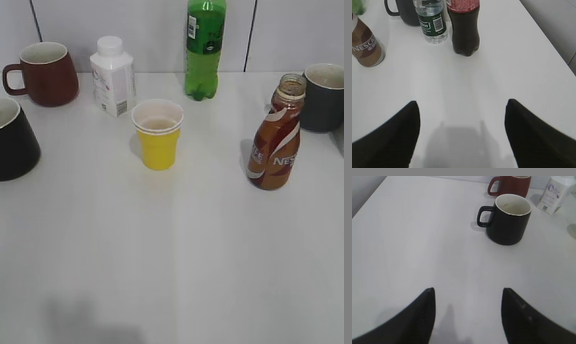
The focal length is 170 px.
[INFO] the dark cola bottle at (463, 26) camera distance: 30.3 cm
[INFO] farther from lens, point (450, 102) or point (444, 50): point (444, 50)
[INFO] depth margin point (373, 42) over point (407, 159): 23.8 cm
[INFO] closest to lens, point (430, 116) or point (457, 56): point (430, 116)
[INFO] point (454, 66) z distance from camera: 34.5 cm
